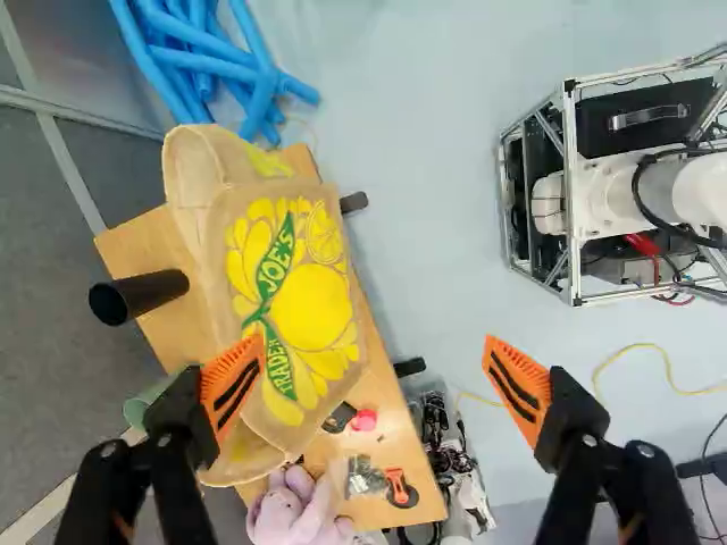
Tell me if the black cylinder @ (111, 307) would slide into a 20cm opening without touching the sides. yes
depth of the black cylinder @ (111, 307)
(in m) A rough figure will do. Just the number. 0.55
